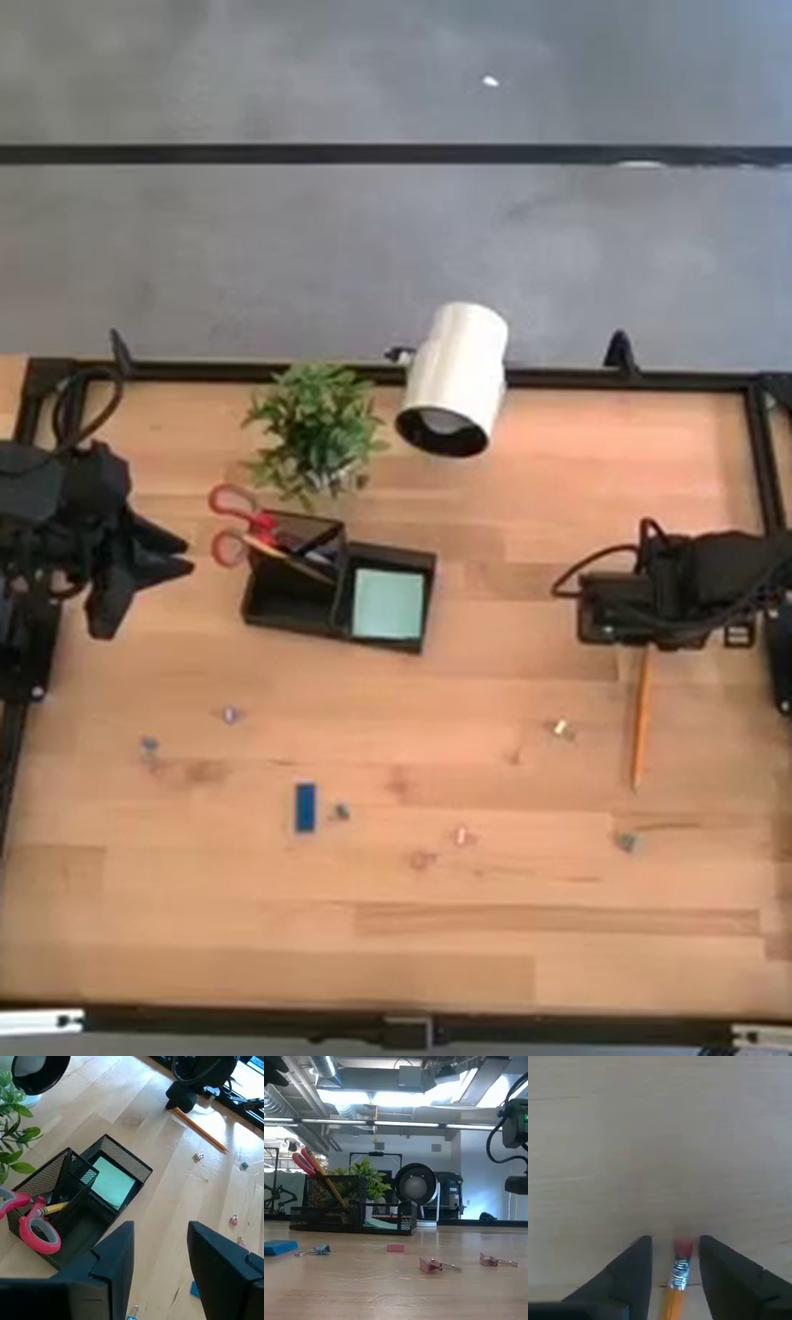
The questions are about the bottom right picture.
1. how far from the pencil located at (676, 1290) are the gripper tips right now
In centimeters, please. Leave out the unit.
1.8
